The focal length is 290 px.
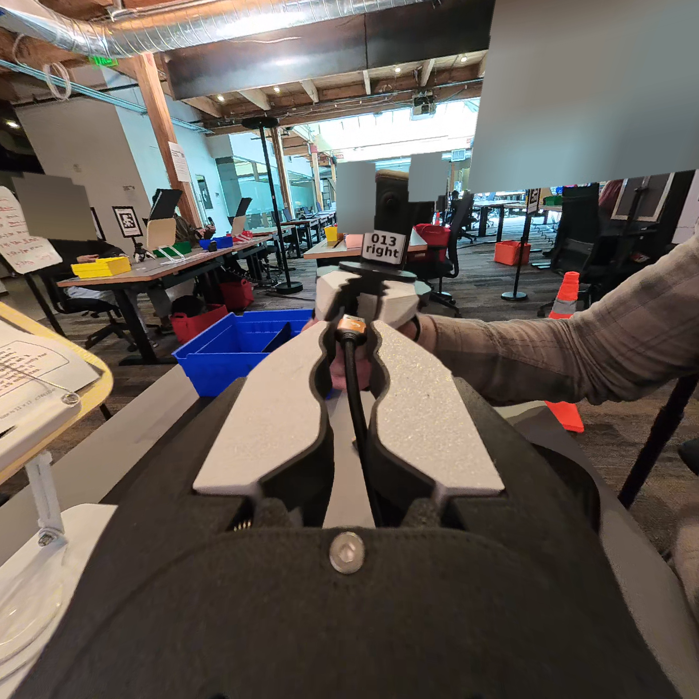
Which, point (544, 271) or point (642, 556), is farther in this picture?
point (544, 271)

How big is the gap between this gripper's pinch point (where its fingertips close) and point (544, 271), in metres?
4.590

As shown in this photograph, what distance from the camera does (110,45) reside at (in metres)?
3.044

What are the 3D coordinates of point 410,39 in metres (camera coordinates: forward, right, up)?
(3.199, 0.669, 3.386)

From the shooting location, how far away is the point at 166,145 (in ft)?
12.125

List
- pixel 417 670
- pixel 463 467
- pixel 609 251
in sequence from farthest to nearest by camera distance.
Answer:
pixel 609 251, pixel 463 467, pixel 417 670

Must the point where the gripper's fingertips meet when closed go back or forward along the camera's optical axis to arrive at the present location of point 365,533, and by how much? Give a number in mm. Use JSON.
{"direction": "back", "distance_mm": 91}

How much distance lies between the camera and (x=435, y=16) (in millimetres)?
3085

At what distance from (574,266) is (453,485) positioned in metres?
2.912

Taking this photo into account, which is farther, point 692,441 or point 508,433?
point 692,441

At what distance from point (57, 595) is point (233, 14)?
14.310 ft

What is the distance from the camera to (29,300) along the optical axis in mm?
4818

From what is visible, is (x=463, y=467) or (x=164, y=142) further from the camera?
(x=164, y=142)

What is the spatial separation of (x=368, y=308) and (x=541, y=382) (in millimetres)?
249

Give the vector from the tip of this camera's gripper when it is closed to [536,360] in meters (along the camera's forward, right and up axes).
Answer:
(0.205, 0.221, -0.024)

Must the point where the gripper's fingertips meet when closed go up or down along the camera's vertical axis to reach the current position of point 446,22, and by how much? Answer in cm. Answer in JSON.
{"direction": "up", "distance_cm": 344.2}

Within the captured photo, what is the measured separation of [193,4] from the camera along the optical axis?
2.875 metres

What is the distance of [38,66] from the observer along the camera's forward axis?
3684 millimetres

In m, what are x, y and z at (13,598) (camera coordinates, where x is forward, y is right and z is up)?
(0.279, -0.320, -0.237)

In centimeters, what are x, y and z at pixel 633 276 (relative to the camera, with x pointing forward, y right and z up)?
(32.5, 31.5, 8.1)

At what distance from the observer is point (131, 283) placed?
2.095 metres

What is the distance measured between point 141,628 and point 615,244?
2744 millimetres

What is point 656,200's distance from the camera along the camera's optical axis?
1.508 meters

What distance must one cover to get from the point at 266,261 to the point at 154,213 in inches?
104.06

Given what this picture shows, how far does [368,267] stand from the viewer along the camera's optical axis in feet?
0.883

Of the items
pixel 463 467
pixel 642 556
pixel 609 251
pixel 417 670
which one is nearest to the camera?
pixel 417 670
